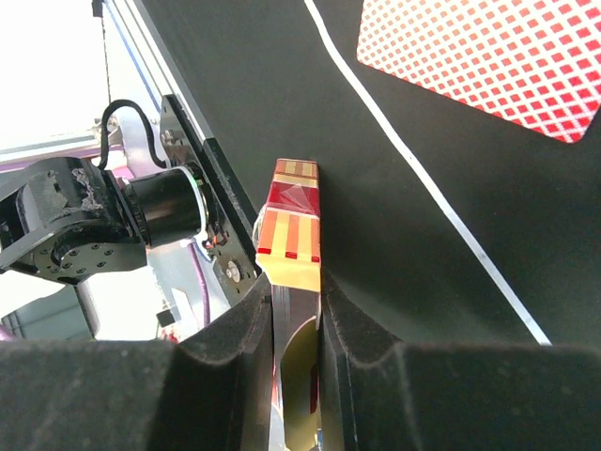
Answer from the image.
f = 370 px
### What depth does the camera see the card box near x=293, y=236 at? Roughly is fine.
124 millimeters

### Tell me how far into the scene the spot at pixel x=552, y=127 sits, measured from the camera. Roughly is fine.
98 millimeters

### How far is the spot at pixel x=197, y=209 from me, looking through this camera? Roughly is fine.
313 millimeters

### The spot at pixel x=521, y=186 closer than 50 millimeters to the lens? Write 1 for yes and 0 for no.
0

### In this image, which is closer: the spot at pixel x=383, y=15 or the spot at pixel x=226, y=71?
the spot at pixel x=383, y=15

